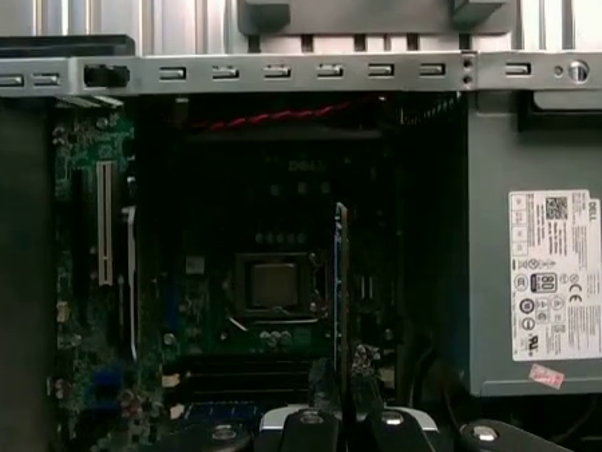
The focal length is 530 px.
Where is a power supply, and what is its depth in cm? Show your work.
Location: (550, 249)
Edge pixels: (539, 391), (546, 130)
Size in pixels = √((546 - 539)² + (391 - 130)²) = 261 px
Actual size ≈ 11.9 cm
Depth = focal length × actual size / size in pixels = 530 × 11.9 / 261 = 24.2 cm
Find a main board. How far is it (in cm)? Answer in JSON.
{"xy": [83, 368], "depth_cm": 37.6}
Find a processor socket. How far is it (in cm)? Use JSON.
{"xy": [273, 286], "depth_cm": 37.6}
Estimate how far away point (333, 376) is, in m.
0.15
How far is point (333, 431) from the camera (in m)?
0.11
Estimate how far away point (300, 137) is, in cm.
24.0
